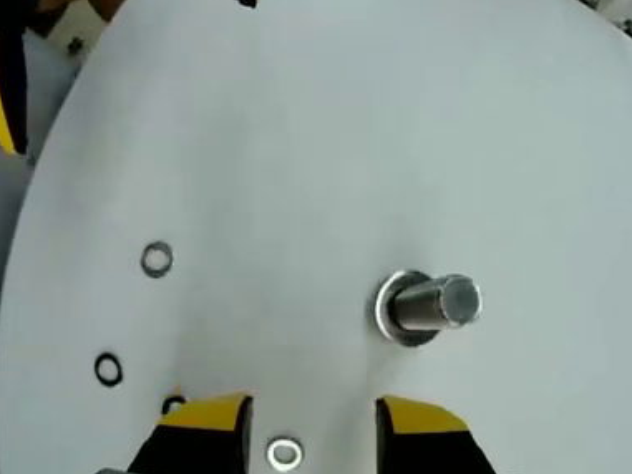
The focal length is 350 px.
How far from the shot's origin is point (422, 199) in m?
0.189

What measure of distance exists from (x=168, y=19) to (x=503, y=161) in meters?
0.259

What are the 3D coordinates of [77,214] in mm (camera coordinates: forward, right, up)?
(171, -139, 14)

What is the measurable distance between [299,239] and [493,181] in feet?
0.411

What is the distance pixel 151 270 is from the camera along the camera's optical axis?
0.167 m

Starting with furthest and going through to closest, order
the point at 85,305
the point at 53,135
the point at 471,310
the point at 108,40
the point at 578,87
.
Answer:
the point at 578,87 → the point at 108,40 → the point at 53,135 → the point at 85,305 → the point at 471,310

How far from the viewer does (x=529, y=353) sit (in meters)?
0.173

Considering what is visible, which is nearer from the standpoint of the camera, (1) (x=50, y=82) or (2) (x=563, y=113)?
(1) (x=50, y=82)

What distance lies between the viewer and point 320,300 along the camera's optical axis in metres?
0.172

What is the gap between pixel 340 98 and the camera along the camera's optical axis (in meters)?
0.202

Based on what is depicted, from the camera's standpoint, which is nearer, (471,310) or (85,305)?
(471,310)

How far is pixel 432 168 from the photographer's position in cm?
19.5

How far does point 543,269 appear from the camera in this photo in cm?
18.6

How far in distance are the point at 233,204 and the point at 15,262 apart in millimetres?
148

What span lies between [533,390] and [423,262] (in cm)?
10.7

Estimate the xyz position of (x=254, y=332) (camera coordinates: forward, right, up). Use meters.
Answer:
(0.165, -0.030, -0.046)

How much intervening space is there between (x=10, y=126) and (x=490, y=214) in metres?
0.233

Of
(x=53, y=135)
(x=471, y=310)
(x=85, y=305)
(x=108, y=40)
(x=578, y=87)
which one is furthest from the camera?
(x=578, y=87)

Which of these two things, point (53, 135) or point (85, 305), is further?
point (53, 135)

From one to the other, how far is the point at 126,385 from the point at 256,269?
0.093 m

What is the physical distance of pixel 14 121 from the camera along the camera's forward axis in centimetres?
8.1

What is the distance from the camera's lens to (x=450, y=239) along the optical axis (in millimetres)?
185

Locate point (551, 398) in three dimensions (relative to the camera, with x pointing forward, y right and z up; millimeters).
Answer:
(166, 148, -98)
